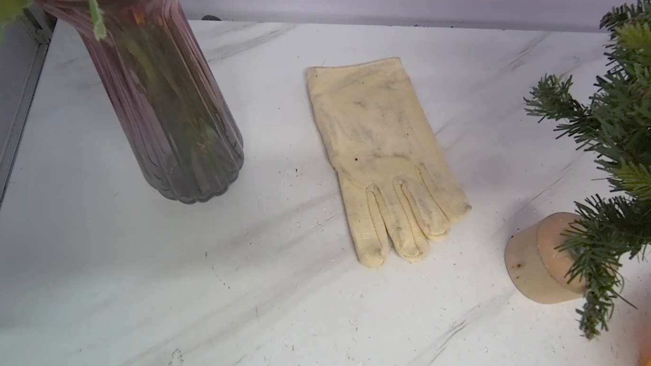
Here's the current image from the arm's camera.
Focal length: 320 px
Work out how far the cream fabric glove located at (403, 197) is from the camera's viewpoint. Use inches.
That's 13.9 inches.
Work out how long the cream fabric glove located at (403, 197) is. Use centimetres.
around 24.7 centimetres
